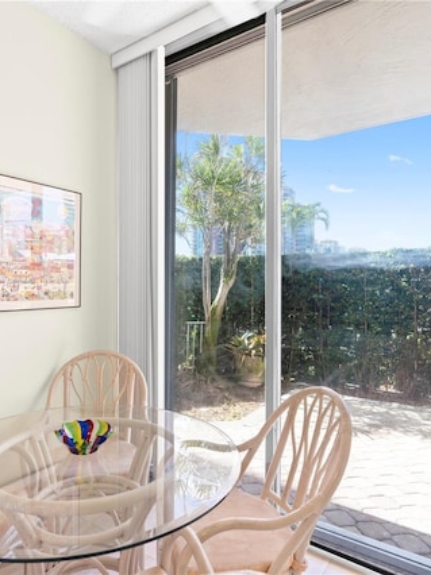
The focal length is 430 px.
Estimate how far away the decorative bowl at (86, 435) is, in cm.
159.0
